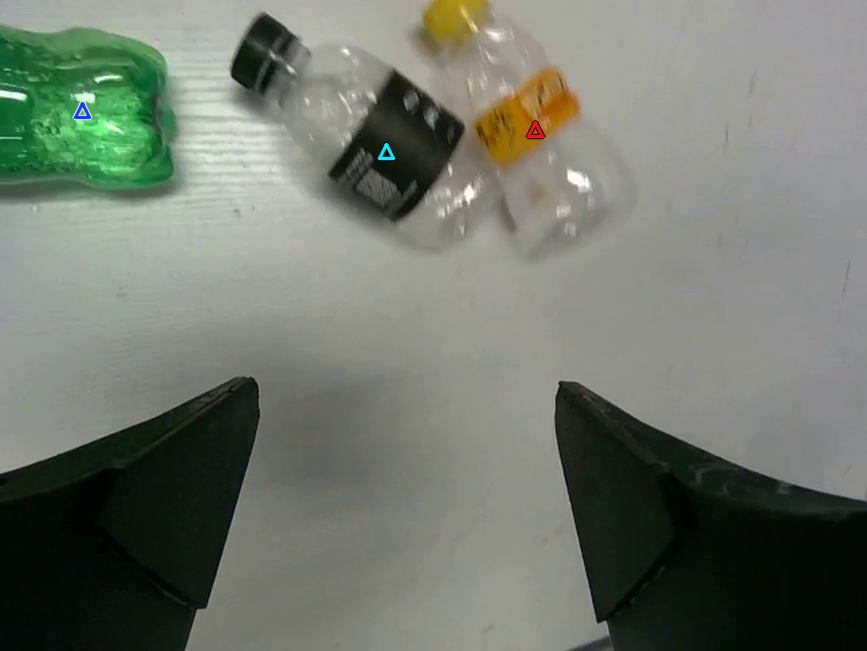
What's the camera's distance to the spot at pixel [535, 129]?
around 26.1 cm
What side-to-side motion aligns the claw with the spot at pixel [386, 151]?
1.2 cm left
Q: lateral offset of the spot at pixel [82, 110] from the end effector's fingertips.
12.7 cm left
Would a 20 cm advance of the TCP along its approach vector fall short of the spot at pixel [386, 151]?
nope
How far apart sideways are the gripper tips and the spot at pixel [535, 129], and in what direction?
6.0 cm right
